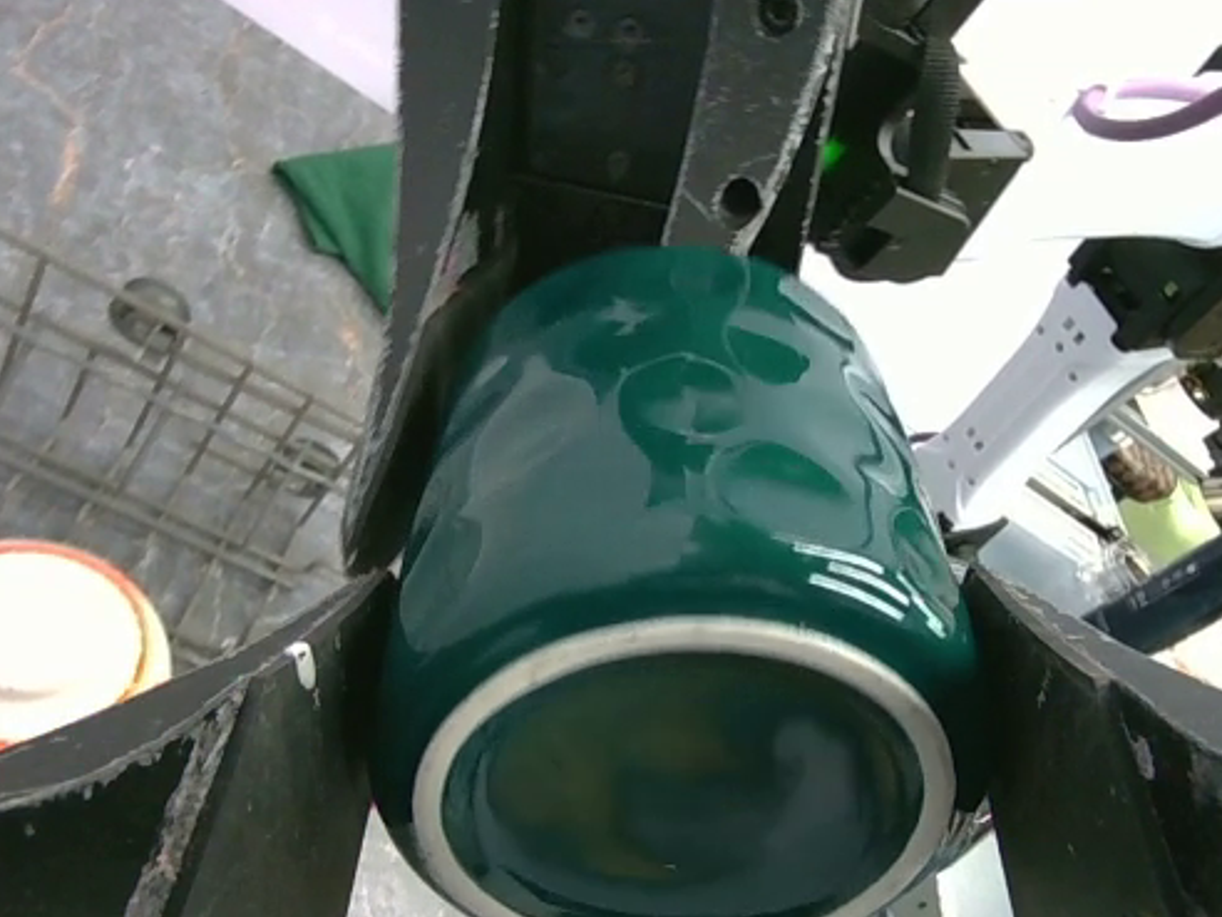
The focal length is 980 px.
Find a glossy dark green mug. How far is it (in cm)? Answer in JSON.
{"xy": [684, 736], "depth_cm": 12.0}
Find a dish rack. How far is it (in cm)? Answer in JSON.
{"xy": [65, 408], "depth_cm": 45.1}
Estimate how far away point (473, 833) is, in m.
0.125
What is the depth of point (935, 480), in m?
0.663
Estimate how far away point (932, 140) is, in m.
0.286
